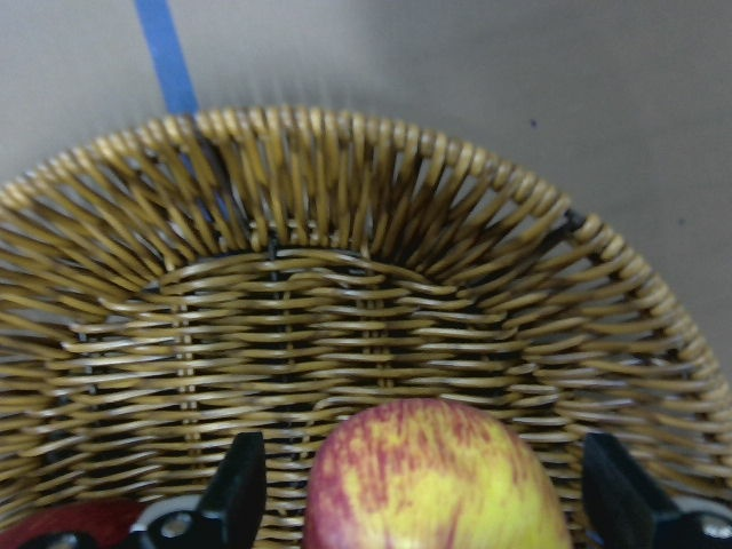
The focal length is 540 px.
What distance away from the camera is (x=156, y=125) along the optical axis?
0.14 metres

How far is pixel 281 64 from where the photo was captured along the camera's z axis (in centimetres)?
16.3

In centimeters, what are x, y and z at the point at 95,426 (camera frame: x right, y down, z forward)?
(-9.6, 5.2, 18.3)

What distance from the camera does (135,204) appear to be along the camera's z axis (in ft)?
0.51

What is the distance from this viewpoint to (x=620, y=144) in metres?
0.17

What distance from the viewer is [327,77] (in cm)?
16.3

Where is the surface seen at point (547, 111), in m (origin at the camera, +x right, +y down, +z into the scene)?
(0.052, -0.050, 0.163)

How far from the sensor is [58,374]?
0.18m

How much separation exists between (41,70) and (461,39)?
12.9cm

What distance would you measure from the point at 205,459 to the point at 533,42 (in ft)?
0.57

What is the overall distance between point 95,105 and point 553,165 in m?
0.14

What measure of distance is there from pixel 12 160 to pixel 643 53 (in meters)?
0.20

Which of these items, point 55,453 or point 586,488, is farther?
point 55,453

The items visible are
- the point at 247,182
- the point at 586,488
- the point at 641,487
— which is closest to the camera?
the point at 641,487

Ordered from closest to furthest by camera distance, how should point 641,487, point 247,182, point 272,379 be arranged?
point 641,487 → point 247,182 → point 272,379

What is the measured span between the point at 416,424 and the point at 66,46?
0.15m

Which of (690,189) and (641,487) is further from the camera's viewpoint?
(690,189)

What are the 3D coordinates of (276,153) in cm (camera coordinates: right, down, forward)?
(-2.7, -3.2, 14.5)

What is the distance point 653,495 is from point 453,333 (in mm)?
79

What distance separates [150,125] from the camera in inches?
5.47

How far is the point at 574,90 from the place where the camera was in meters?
0.16

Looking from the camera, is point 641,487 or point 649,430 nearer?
point 641,487

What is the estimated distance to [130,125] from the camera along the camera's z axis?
0.17 meters
